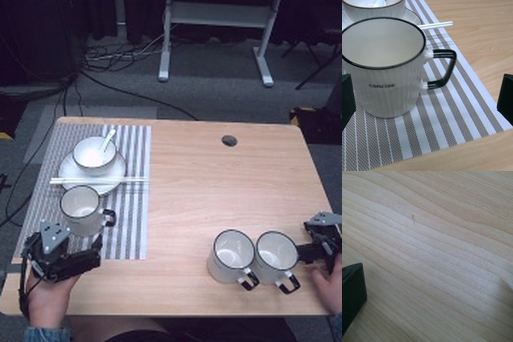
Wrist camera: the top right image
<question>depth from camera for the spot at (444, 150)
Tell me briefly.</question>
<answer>The camera is 186 millimeters from the spot at (444, 150).</answer>
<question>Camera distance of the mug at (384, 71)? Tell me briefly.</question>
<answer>About 141 millimeters from the camera.</answer>
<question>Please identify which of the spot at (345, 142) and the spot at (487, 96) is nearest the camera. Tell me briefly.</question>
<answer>The spot at (345, 142).</answer>
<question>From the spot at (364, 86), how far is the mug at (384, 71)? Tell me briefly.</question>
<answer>My estimate is 33 millimeters.</answer>
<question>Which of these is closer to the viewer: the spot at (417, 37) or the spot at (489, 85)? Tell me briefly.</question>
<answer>the spot at (417, 37)</answer>
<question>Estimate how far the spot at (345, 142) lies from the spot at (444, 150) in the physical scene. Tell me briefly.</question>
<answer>Approximately 119 millimeters.</answer>
